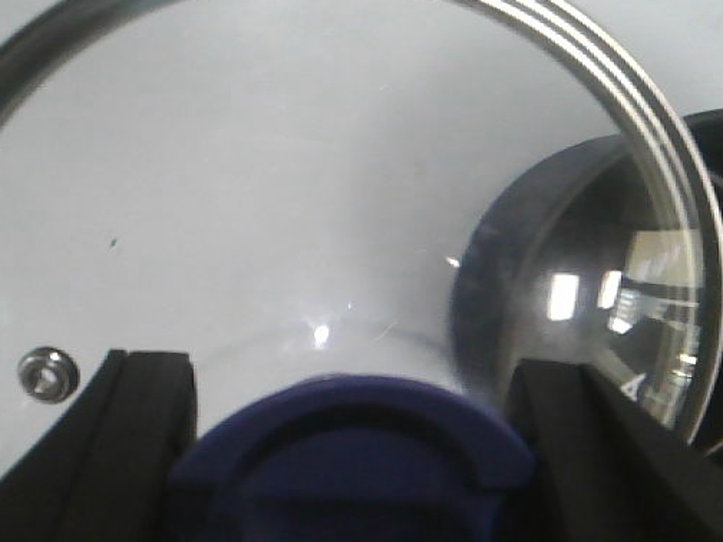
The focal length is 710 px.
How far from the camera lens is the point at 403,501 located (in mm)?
95

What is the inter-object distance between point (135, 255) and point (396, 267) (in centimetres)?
10.8

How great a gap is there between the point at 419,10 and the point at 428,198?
0.078 m

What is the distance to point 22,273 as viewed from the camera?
0.926ft

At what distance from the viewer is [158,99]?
0.282 m

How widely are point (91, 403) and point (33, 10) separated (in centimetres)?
23.0

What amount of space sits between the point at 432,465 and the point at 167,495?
35 millimetres

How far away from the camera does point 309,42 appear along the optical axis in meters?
0.288

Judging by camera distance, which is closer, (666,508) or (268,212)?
(666,508)

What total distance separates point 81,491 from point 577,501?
0.059m

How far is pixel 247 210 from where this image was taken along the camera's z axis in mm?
292

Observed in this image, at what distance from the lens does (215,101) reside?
28.5cm

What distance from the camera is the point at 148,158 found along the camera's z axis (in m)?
0.284

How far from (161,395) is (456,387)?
8.74 inches

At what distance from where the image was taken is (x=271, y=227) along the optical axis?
29.4 cm

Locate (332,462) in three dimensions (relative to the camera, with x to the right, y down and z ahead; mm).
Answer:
(-4, 25, 94)

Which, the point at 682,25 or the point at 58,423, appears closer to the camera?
the point at 58,423

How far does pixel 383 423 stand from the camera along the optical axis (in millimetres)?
96

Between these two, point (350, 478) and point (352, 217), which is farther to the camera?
point (352, 217)

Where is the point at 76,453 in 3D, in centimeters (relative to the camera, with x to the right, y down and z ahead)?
(-3.5, 2.3, 8.8)

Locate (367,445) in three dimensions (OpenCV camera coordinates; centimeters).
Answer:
(0.1, 2.3, 9.5)
